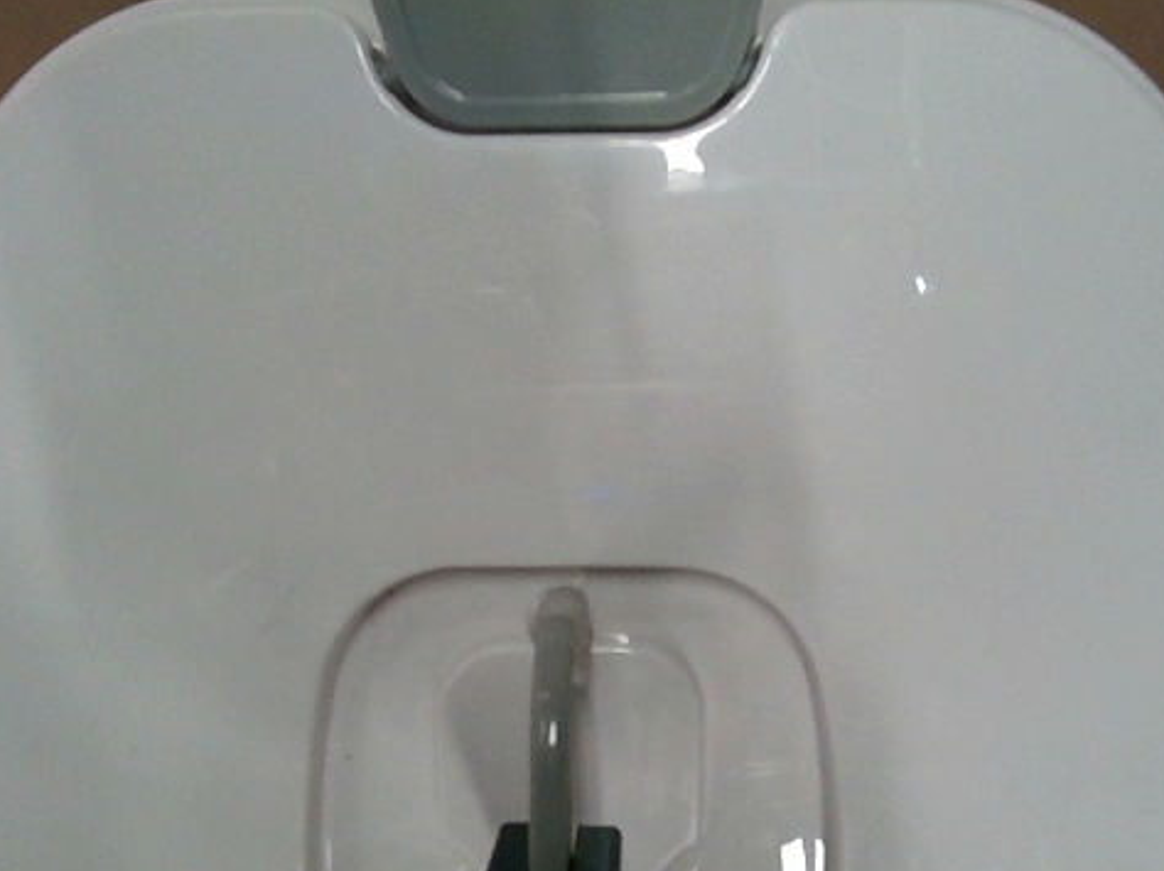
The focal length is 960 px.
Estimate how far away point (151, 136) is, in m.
0.16
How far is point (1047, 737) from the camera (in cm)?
16.6
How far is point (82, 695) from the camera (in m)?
0.17
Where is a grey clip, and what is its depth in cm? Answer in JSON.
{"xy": [502, 42], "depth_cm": 14.7}
